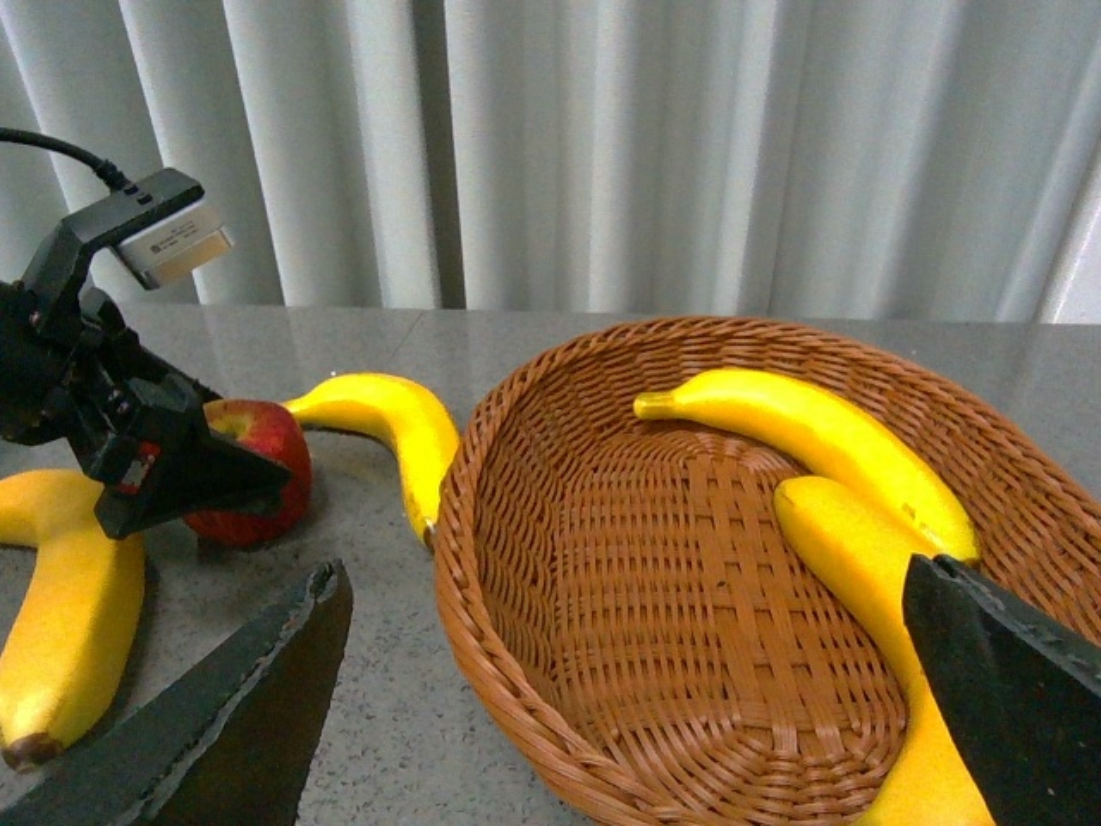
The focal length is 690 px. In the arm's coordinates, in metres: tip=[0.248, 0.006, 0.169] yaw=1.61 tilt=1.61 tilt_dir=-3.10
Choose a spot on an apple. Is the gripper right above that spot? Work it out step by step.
Apple: pixel (296, 465)
Spot straight below the gripper: below the image
Gap right in the image ≈ -0.142 m
Gap up in the image ≈ 0.220 m
Image right, in the arm's axes = (cos(yaw), sin(yaw)) = (cos(1.61), sin(1.61)) = (-0.039, 0.999)
Image up, in the arm's axes = (-sin(yaw), cos(yaw)) = (-0.999, -0.039)
Move = gap right * image right + gap up * image up = -0.142 * (-0.039, 0.999) + 0.220 * (-0.999, -0.039) = (-0.214, -0.150) m
Goal = tip + move = (0.248, 0.006) + (-0.214, -0.150) = (0.034, -0.144) m
Distance to move = sqrt((-0.214)^2 + (-0.150)^2) = 0.261 m
Lined up (within 0.02 m)? 0.261 >= 0.02, so no
